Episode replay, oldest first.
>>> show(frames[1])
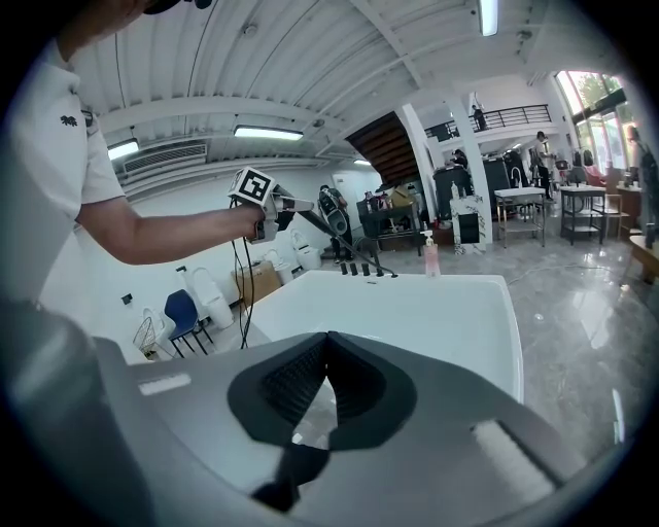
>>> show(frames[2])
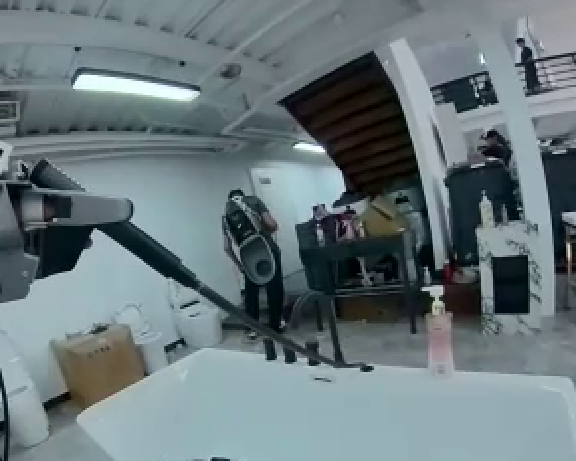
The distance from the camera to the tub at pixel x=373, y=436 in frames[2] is 61 centimetres.
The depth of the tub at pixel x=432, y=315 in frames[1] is 58 centimetres.
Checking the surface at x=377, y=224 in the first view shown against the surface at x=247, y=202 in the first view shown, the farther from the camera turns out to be the surface at x=377, y=224 in the first view shown.
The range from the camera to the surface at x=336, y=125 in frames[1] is 249 centimetres.
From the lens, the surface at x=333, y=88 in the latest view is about 380 centimetres away.
